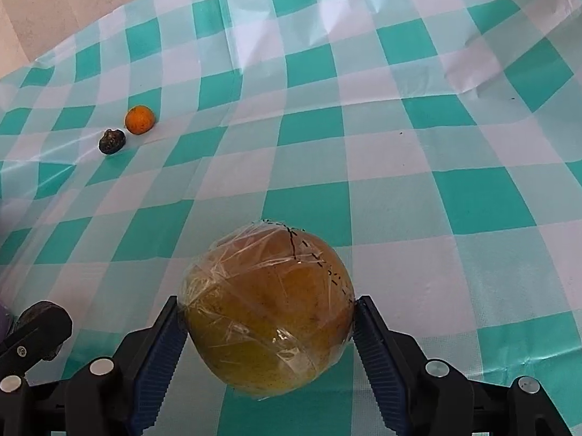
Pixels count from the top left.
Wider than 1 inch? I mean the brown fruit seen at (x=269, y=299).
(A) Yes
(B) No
(A) Yes
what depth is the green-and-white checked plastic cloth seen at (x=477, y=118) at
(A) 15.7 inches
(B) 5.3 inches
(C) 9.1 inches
(C) 9.1 inches
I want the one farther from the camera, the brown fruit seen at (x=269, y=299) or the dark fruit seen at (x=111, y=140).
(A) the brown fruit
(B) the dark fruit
(B) the dark fruit
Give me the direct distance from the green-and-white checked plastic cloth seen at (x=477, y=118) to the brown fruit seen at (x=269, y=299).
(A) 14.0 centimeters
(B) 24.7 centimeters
(B) 24.7 centimeters
